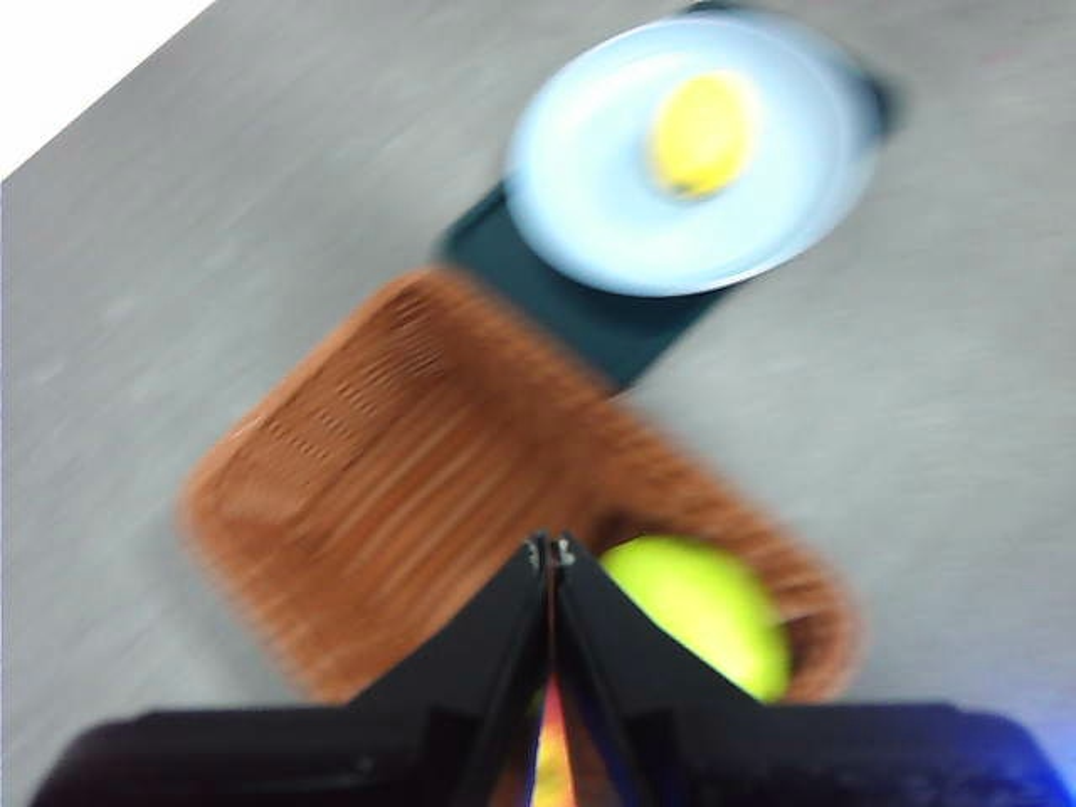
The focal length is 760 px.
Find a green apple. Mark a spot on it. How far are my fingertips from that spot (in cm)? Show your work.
Where the fingertips would meet: pixel (556, 588), depth ≈ 12.3 cm
Green apple: pixel (700, 596), depth ≈ 30.4 cm
Ahead = object depth - fingertip depth = 30.4 - 12.3 = 18.1 cm
Right of the fingertips ≈ 5.8 cm
Down from the fingertips ≈ 4.6 cm
Straight-line distance = √(ahead² + right² + down²) = √(18.1² + 5.8² + 4.6²) = 19.6 cm
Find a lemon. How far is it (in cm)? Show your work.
Location: (703, 125)
Opposite edges: (701, 74), (701, 195)
Size in pixels = 195 - 74 = 121 px
Physical size ≈ 6.5 cm
Distance = focal length · physical size / size in pixels = 760 · 6.5 / 121 = 40.8 cm
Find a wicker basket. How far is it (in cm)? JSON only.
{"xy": [434, 432], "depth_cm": 44.0}
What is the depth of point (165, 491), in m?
0.481
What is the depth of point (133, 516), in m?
0.480
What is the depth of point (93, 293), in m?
0.560
